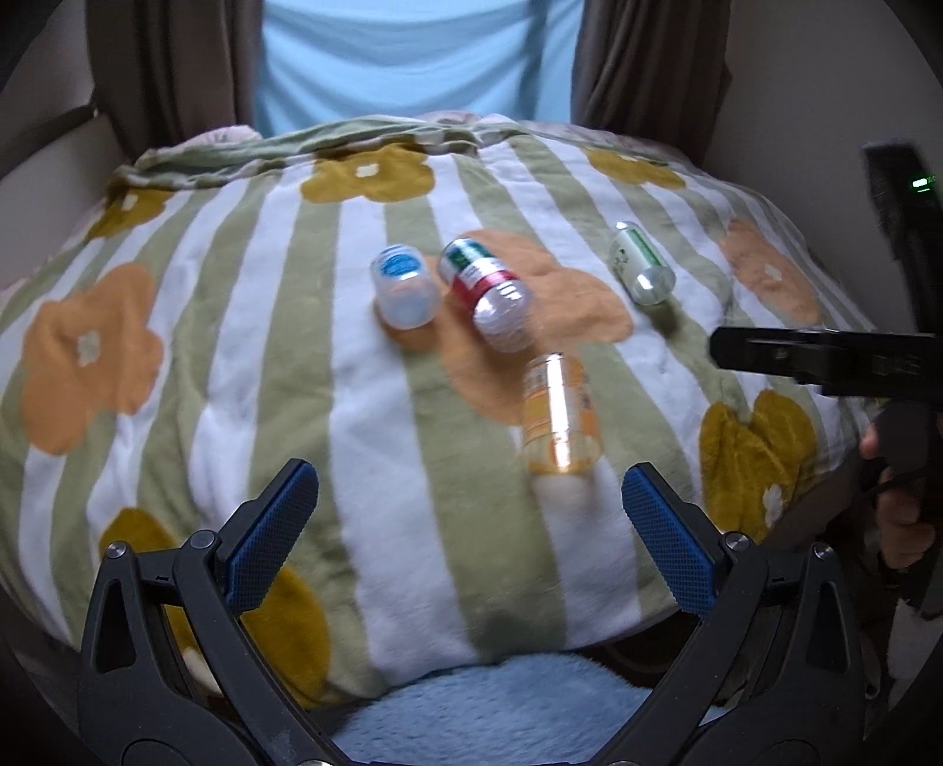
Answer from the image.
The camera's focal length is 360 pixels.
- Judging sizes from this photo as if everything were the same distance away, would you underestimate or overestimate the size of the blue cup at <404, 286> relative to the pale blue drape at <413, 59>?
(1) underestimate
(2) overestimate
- (2) overestimate
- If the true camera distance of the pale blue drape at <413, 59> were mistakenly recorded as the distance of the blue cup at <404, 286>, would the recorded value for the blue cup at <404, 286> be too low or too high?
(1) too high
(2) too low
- (1) too high
